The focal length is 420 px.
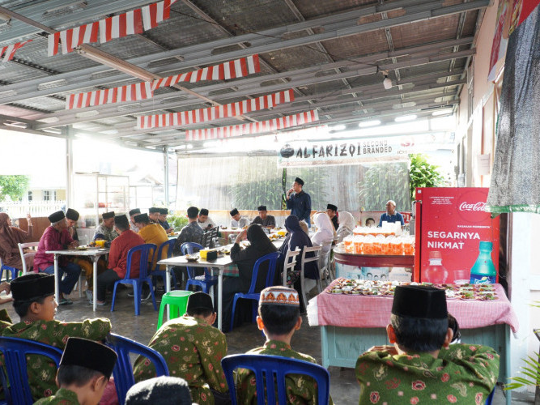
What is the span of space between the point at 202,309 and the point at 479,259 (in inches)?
95.3

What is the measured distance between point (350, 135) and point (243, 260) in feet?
27.2

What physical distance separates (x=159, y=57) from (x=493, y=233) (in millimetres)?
5043

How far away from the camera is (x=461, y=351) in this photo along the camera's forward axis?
1.65m

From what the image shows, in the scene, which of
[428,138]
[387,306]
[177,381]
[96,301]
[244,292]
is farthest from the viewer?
[428,138]

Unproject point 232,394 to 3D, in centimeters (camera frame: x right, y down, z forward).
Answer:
(-16, 84, 184)

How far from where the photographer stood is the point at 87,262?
21.6 feet

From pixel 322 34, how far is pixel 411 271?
3186 millimetres

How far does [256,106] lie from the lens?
796cm

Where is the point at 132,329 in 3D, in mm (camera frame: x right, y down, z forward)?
(-1634, 1504, 5017)

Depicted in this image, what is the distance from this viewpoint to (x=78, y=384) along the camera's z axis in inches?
58.1

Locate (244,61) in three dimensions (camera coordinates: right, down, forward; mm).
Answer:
(-364, -1976, 5958)

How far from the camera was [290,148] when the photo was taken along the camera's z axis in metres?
11.9

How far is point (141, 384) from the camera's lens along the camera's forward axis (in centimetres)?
112

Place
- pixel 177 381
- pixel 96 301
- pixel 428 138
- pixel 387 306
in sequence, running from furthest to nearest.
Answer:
pixel 428 138, pixel 96 301, pixel 387 306, pixel 177 381

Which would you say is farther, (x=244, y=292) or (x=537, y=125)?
(x=244, y=292)

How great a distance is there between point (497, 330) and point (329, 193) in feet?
29.7

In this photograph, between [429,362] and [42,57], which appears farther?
[42,57]

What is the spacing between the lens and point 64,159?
10635mm

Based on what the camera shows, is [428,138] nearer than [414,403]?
No

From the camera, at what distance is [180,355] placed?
207 cm

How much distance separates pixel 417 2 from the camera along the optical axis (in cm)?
513

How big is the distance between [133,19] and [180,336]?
3262 mm
